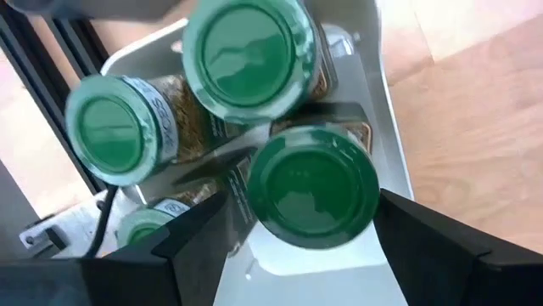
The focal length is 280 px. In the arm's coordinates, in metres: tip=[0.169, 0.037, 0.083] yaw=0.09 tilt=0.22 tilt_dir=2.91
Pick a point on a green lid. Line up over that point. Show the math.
Green lid: pixel (314, 185)
Where the gripper would land: (299, 203)
Offset right in the picture ≈ 0.008 m
Offset up in the picture ≈ 0.016 m
Picture right, in the arm's axes = (cos(yaw), sin(yaw)) = (cos(0.09), sin(0.09)) = (0.996, 0.090)
Picture up, in the arm's axes = (-sin(yaw), cos(yaw)) = (-0.090, 0.996)
Move = offset right × picture right + offset up × picture up = 0.008 × (0.996, 0.090) + 0.016 × (-0.090, 0.996) = (0.007, 0.017) m
New position = tip + move = (0.169, 0.037) + (0.007, 0.017) = (0.176, 0.054) m
Length of the move = √(0.007² + 0.017²) = 0.018 m
Lined up before the move (within 0.02 m)? 0.018 < 0.02, so yes
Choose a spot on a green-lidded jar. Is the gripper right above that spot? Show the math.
Green-lidded jar: pixel (253, 50)
Where the gripper would land: (299, 203)
Offset right in the picture ≈ -0.013 m
Offset up in the picture ≈ 0.056 m
Picture right, in the arm's axes = (cos(yaw), sin(yaw)) = (cos(0.09), sin(0.09)) = (0.996, 0.090)
Picture up, in the arm's axes = (-sin(yaw), cos(yaw)) = (-0.090, 0.996)
Move = offset right × picture right + offset up × picture up = -0.013 × (0.996, 0.090) + 0.056 × (-0.090, 0.996) = (-0.018, 0.055) m
New position = tip + move = (0.169, 0.037) + (-0.018, 0.055) = (0.151, 0.092) m
Length of the move = √((-0.018)² + 0.055²) = 0.058 m
Lined up (within 0.02 m)? 0.058 ≥ 0.02, so no
